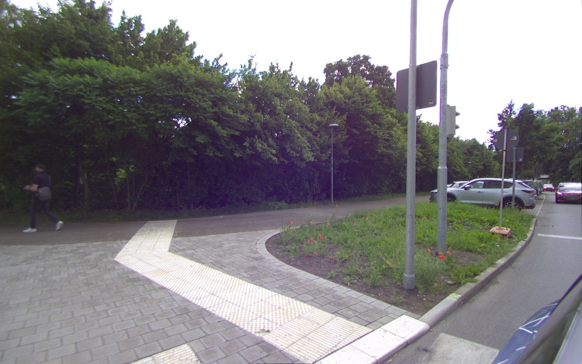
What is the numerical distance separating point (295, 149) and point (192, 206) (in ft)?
15.6

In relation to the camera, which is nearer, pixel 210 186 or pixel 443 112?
pixel 443 112

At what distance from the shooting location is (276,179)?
15.3 m

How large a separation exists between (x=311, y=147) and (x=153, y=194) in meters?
7.41

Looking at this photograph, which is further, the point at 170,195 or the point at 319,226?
the point at 170,195

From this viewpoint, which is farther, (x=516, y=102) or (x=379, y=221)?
(x=516, y=102)

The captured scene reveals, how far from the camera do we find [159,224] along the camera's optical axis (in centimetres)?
880

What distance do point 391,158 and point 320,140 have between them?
1064 cm

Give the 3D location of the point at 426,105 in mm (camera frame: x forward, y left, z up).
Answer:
(4110, -1906, 956)

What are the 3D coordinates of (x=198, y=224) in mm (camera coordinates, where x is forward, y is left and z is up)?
(8765, 2596, -1273)

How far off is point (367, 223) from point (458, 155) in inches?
1253

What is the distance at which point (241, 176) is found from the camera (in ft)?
43.2

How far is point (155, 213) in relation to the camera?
35.1 ft

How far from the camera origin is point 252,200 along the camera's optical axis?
14.1m

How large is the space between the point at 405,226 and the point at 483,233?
6.17ft

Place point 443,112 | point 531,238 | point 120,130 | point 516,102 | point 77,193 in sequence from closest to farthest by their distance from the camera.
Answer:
1. point 443,112
2. point 531,238
3. point 120,130
4. point 77,193
5. point 516,102

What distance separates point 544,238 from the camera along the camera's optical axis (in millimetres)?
8144

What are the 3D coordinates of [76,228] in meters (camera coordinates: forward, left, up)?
(8.40, 5.88, -1.35)

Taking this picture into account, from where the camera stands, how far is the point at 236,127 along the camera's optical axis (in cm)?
1115

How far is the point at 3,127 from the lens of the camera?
9793 mm

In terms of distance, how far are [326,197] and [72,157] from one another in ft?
44.8

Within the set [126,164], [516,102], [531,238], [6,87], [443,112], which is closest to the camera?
[443,112]

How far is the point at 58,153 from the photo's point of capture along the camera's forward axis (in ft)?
37.8
